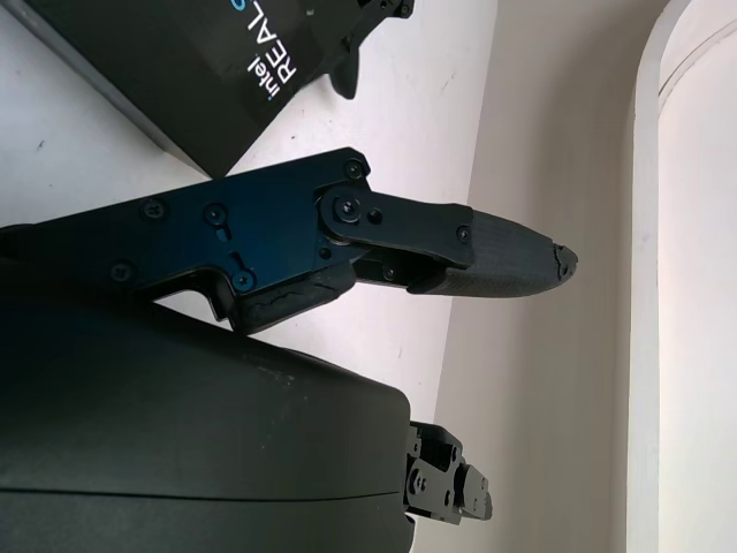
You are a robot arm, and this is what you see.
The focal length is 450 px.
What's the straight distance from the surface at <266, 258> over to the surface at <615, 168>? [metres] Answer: Approximately 0.990 m
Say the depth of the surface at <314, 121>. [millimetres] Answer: Approximately 294 mm
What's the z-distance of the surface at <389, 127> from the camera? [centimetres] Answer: Approximately 41.3 cm
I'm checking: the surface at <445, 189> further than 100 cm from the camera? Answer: No
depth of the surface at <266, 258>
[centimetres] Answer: Approximately 7.8 cm
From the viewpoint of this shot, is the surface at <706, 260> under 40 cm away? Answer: No
